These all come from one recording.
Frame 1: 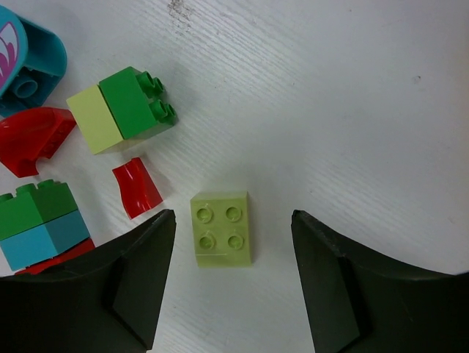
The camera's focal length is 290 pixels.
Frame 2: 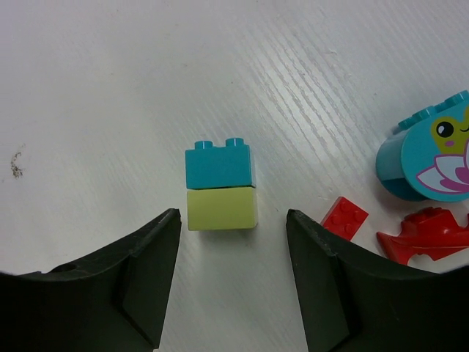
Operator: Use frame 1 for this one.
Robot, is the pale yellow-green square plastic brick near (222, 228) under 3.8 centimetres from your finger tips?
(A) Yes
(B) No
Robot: A
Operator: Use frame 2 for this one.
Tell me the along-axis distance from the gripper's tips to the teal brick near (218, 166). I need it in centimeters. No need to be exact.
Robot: 1 centimetre
